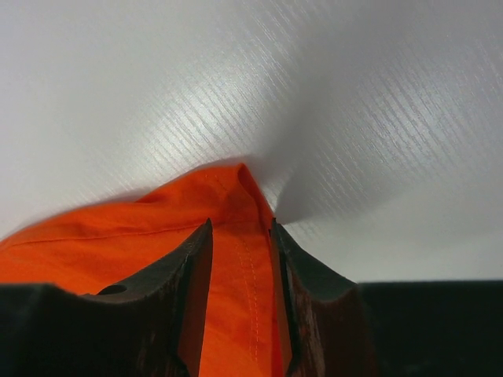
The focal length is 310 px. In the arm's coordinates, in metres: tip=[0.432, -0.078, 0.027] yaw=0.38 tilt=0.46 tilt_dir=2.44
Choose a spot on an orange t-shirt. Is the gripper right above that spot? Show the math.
Orange t-shirt: pixel (82, 250)
Where the gripper would land: (244, 223)
Gap right in the picture ≈ -0.097 m
Gap up in the picture ≈ -0.028 m
Picture right, in the arm's axes = (cos(yaw), sin(yaw)) = (cos(0.38), sin(0.38)) = (0.929, 0.371)
Picture up, in the arm's axes = (-sin(yaw), cos(yaw)) = (-0.371, 0.929)
Move = gap right * picture right + gap up * picture up = -0.097 * (0.929, 0.371) + (-0.028) * (-0.371, 0.929) = (-0.080, -0.062) m
Goal = tip + move = (0.432, -0.078) + (-0.080, -0.062) = (0.352, -0.140) m
Distance to move = sqrt((-0.080)^2 + (-0.062)^2) = 0.101 m
Lined up (within 0.02 m)? 0.101 >= 0.02, so no
